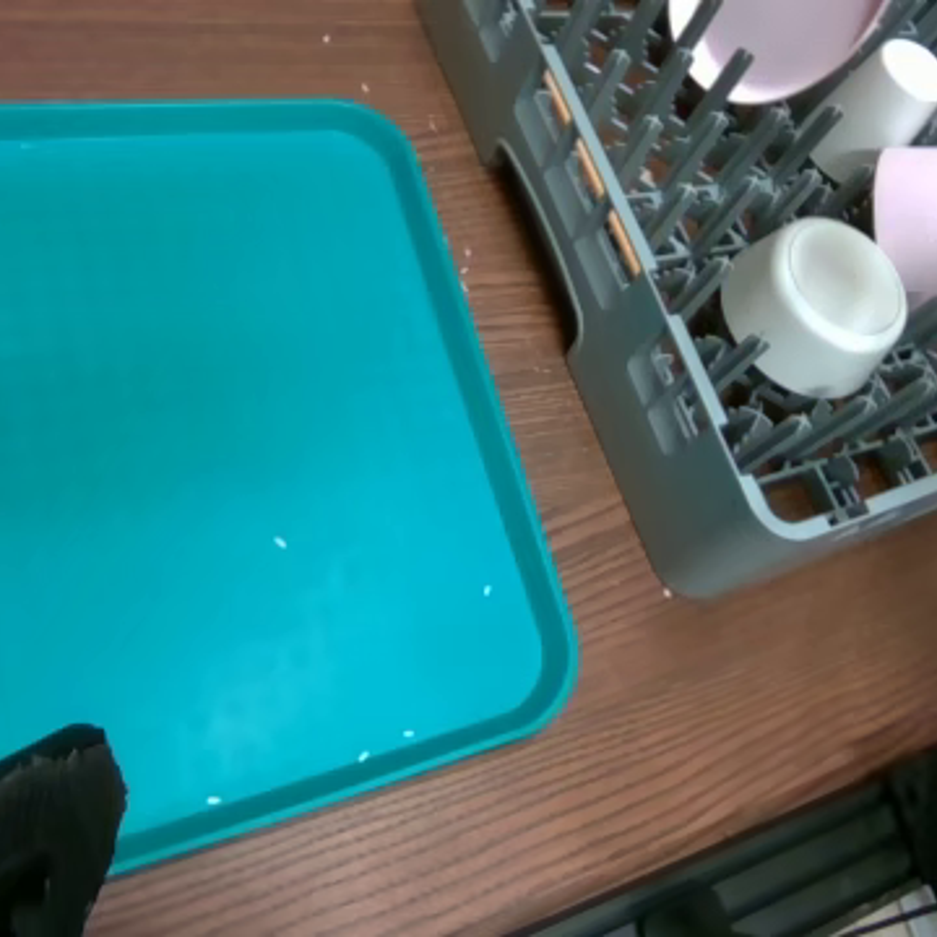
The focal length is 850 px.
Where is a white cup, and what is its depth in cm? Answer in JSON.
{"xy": [813, 287], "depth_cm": 50.3}
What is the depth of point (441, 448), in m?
0.491
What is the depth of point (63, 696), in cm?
38.3
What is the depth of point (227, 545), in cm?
43.2
